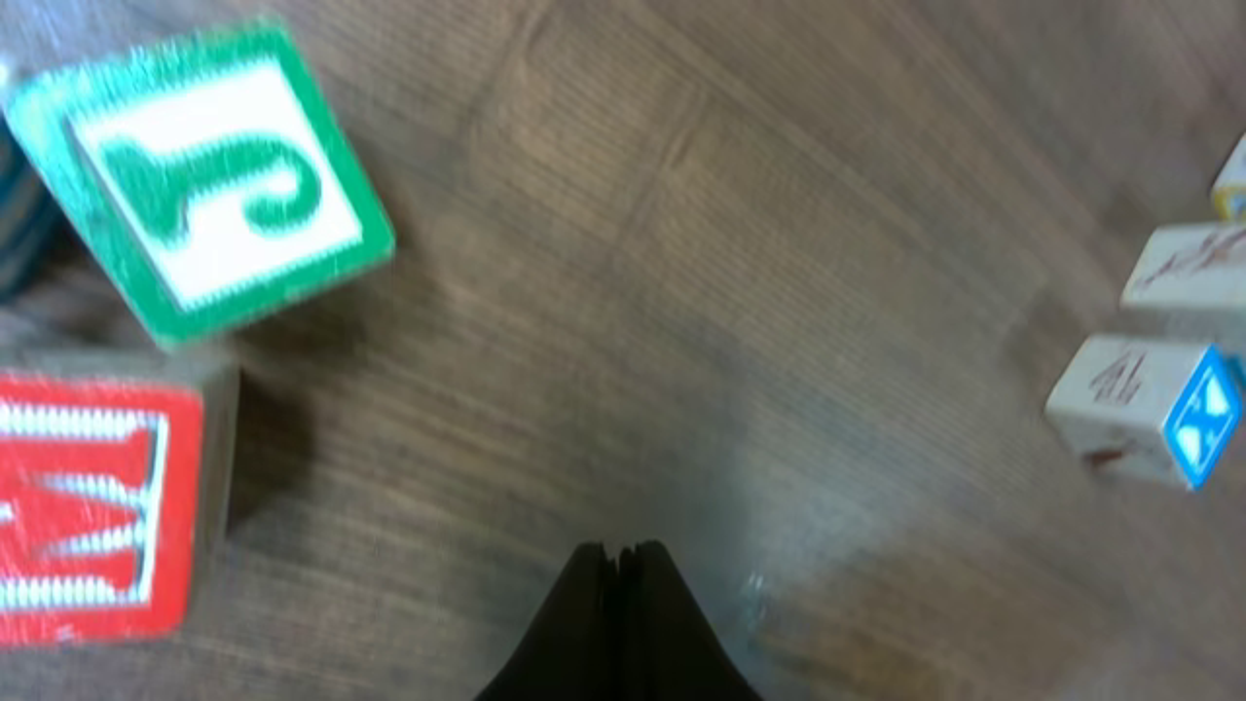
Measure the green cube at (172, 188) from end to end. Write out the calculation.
Actual size: about 3.0 cm
Edges: (82, 237), (327, 105)
Size in the image = sqrt((327 - 82)^2 + (237 - 105)^2) = 278 px
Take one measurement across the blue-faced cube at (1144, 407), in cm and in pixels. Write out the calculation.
Actual size: about 3.9 cm
Edges: (1130, 474), (1159, 341)
Size in the image = sqrt((1159 - 1130)^2 + (474 - 341)^2) = 136 px
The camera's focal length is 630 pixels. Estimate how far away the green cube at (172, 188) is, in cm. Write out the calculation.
Depth = focal length * actual size / size in the image = 630 * 3.0 / 278 = 6.8 cm
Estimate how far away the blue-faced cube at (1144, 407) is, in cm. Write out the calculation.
Depth = focal length * actual size / size in the image = 630 * 3.9 / 136 = 18.1 cm
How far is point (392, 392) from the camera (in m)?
0.112
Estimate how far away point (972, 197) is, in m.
0.166
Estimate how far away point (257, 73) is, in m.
0.073
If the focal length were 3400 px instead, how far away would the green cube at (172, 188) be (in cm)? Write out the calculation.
Depth = focal length * actual size / size in the image = 3400 * 3.0 / 278 = 36.7 cm
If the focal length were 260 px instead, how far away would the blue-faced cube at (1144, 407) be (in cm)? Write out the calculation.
Depth = focal length * actual size / size in the image = 260 * 3.9 / 136 = 7.5 cm
